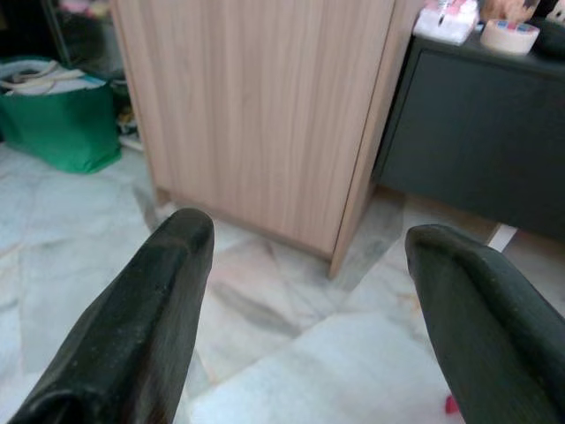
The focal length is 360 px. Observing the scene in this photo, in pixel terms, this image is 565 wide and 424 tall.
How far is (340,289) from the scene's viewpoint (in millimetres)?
917

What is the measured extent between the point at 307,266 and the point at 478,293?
2.971ft

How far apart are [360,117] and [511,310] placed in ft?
2.001

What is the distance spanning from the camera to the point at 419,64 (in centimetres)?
69.2

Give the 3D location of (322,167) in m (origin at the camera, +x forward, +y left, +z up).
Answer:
(0.736, -0.079, 0.093)

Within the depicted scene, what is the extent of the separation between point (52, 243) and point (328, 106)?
81.4 centimetres

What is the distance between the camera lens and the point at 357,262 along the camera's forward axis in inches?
38.81

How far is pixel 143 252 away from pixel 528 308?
0.236ft

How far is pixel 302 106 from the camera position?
0.672 m

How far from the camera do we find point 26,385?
2.284ft

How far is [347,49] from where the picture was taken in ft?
1.883

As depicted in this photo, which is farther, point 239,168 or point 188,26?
point 239,168

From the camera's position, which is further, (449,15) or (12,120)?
(12,120)

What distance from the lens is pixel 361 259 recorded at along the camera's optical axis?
3.273ft

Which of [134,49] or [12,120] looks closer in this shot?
[134,49]

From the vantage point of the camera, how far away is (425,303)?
0.094m

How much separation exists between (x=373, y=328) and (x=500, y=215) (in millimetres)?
392

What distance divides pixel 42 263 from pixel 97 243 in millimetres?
133

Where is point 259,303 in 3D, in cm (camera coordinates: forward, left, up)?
(86.8, 6.1, -22.0)

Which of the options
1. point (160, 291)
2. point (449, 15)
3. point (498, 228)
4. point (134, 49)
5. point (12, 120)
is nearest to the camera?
point (160, 291)

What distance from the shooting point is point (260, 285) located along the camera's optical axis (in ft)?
2.975

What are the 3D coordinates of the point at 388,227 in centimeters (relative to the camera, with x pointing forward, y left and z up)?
(110.0, -32.2, -4.6)

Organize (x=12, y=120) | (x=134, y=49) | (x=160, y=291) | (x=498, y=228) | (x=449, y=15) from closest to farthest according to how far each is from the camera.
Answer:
1. (x=160, y=291)
2. (x=449, y=15)
3. (x=134, y=49)
4. (x=498, y=228)
5. (x=12, y=120)
